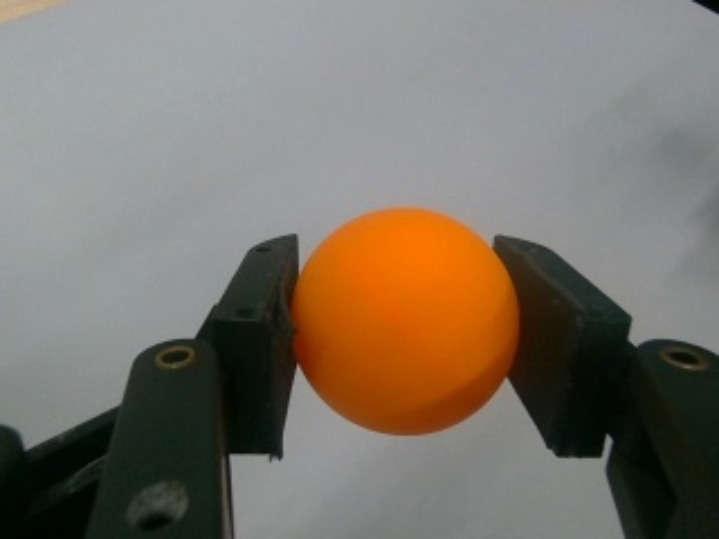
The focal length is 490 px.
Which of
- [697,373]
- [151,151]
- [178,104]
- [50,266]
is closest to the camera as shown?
[697,373]

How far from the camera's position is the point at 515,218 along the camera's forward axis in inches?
11.03

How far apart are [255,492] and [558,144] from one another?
27.2 centimetres

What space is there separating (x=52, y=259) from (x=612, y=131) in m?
0.346

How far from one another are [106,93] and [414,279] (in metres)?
0.278

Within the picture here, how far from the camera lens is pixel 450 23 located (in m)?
0.369

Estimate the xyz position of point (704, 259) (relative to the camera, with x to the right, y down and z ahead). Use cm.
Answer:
(20.1, -0.6, 28.7)

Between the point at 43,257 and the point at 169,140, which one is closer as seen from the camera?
the point at 43,257

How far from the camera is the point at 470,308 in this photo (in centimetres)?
8.5

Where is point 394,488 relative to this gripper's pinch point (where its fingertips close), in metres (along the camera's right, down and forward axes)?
(0.007, 0.087, 0.085)

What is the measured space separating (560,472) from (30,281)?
25.1 cm

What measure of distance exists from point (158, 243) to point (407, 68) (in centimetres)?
20.7

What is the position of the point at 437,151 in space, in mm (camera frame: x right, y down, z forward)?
(47, -72, 299)

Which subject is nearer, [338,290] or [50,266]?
[338,290]

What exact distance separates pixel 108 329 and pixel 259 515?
103 mm

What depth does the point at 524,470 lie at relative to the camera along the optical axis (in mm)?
209

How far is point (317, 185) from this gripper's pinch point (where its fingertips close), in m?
0.169

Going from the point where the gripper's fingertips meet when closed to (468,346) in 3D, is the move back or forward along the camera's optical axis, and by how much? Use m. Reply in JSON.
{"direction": "back", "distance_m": 0.028}

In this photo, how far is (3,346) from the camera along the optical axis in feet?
0.664

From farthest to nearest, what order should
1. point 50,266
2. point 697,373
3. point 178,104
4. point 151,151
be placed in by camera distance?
point 178,104, point 151,151, point 50,266, point 697,373

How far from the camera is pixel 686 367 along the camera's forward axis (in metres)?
0.070

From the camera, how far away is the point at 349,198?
0.884 ft

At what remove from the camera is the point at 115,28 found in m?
0.314

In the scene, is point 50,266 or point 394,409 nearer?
point 394,409

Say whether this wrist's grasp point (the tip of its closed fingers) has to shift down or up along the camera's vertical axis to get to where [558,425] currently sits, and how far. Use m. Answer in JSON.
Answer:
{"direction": "down", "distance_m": 0.024}

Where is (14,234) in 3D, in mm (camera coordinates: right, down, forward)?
(-167, -17, 229)

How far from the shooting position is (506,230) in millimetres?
275
